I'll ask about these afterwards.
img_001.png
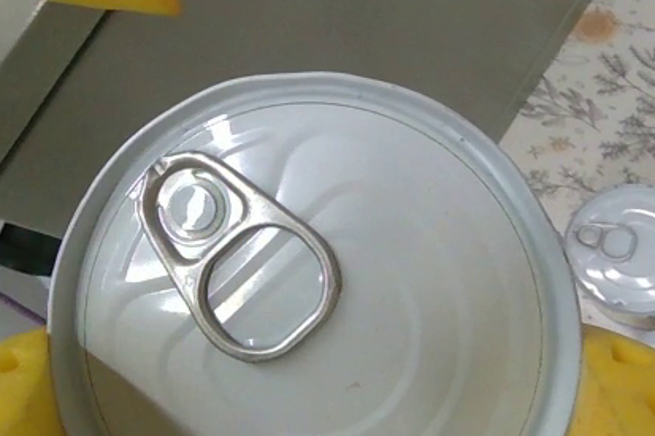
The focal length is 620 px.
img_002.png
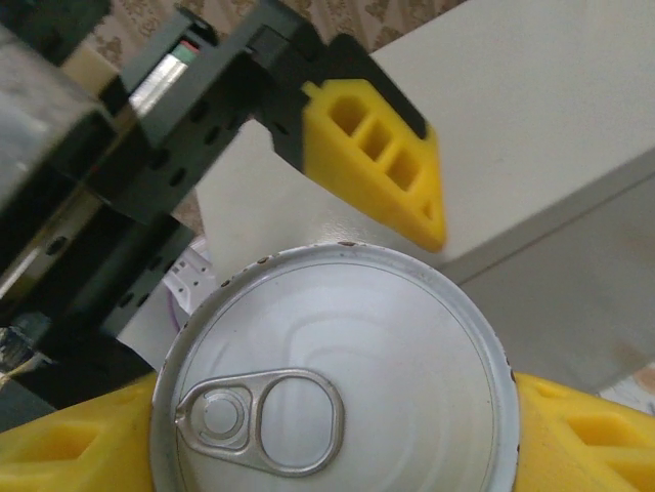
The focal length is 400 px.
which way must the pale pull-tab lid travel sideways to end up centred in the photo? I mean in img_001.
Right
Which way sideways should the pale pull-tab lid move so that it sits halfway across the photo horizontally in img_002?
Right
